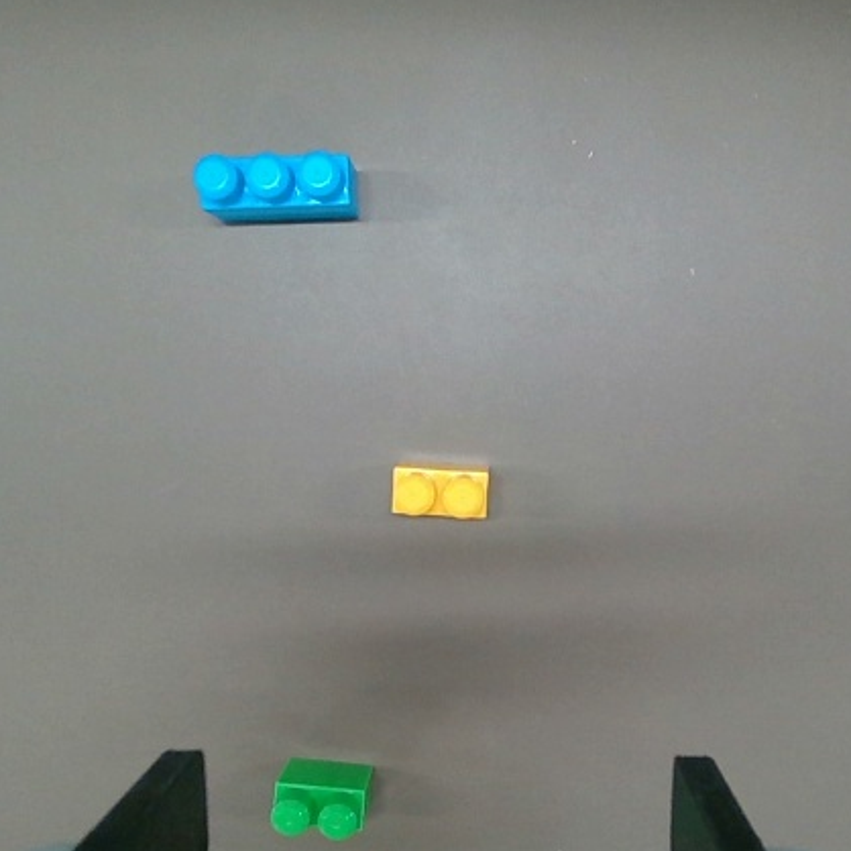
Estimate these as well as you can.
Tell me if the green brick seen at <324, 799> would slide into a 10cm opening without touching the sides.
yes
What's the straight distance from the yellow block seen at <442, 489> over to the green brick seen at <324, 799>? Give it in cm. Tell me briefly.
approx 23.4cm
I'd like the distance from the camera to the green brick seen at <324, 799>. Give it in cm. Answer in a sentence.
Its depth is about 54.8cm.
